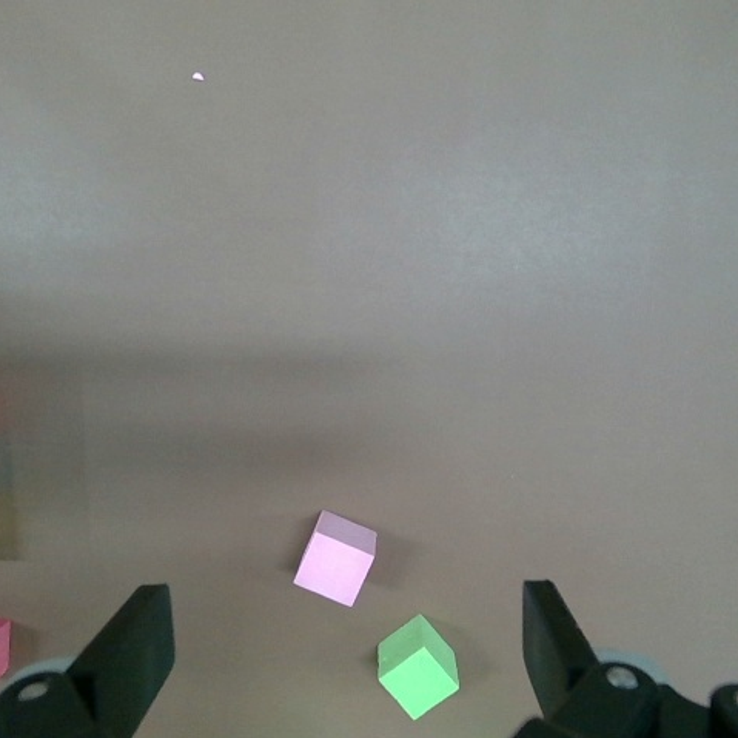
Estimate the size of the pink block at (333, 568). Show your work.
Physical span ≈ 7.6 cm
Edges: (322, 595), (353, 523)
Span in pixels = √((353 - 322)² + (595 - 523)²) = 78 px
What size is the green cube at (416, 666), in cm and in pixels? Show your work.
Physical span ≈ 8.3 cm
Edges: (390, 634), (443, 698)
Span in pixels = √((443 - 390)² + (698 - 634)²) = 83 px
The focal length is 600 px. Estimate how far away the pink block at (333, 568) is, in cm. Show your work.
Depth = focal length · physical span / span in pixels = 600 · 7.6 / 78 = 58.5 cm
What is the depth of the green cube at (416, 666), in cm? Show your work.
Depth = focal length · physical span / span in pixels = 600 · 8.3 / 83 = 60.0 cm
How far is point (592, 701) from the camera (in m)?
0.098
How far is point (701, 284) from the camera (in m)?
0.583
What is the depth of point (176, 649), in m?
0.664
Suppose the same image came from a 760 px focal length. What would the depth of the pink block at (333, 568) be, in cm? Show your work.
Depth = focal length · physical span / span in pixels = 760 · 7.6 / 78 = 74.1 cm
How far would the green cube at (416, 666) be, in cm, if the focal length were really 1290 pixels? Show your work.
Depth = focal length · physical span / span in pixels = 1290 · 8.3 / 83 = 129.0 cm
